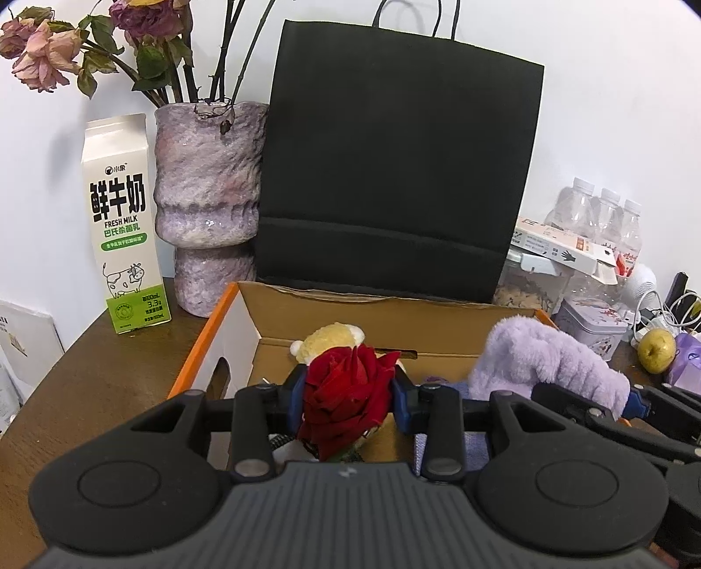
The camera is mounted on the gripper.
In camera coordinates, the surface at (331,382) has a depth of 4.9 in.
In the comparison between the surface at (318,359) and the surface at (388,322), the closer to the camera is the surface at (318,359).
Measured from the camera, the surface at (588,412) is 4.5 in away.
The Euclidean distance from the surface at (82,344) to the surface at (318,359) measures 12.8 in.
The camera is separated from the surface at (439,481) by 2.2 in.
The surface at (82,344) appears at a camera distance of 11.0 in.
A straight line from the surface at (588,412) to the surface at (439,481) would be 4.4 in long.
